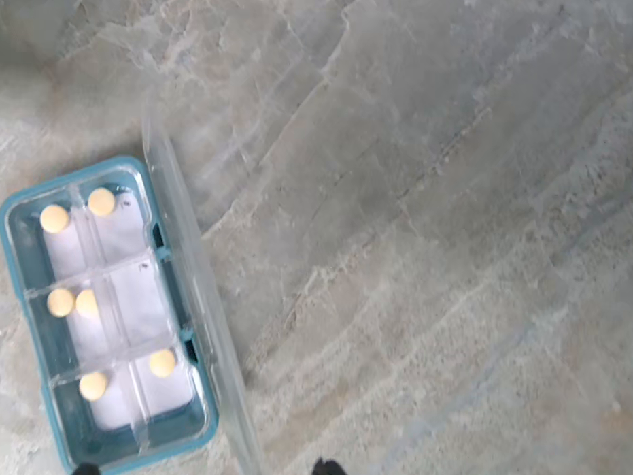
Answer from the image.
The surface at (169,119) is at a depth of 201mm.
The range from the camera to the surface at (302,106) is 217mm.
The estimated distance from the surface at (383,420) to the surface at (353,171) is 104mm.
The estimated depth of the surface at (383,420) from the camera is 219mm.
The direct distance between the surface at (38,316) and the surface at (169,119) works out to 100mm.
